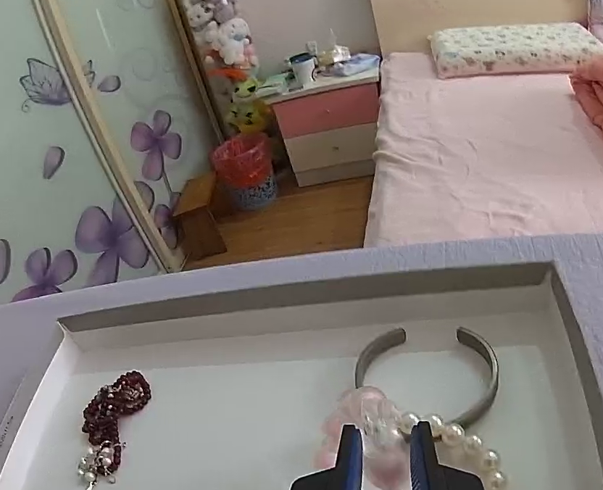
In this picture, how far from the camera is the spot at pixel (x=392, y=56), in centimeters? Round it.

Around 180 centimeters.

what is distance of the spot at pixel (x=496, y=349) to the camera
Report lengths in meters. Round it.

That's 0.20 meters.

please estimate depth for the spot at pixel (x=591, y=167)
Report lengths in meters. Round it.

0.83 meters from the camera.

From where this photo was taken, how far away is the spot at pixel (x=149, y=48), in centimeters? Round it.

Maybe 172 centimeters.

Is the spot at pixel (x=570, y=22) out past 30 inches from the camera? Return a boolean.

true

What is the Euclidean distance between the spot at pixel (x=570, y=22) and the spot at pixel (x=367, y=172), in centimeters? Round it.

Close to 114 centimeters.

